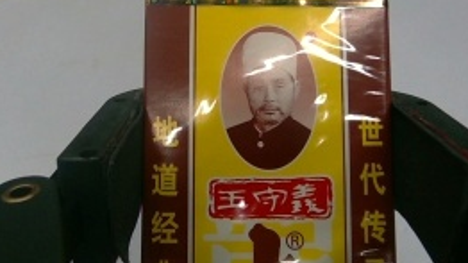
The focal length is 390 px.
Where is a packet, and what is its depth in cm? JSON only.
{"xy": [267, 224], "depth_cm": 8.5}
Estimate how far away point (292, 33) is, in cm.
8.9
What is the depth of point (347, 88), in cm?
8.8
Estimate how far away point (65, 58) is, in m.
0.282
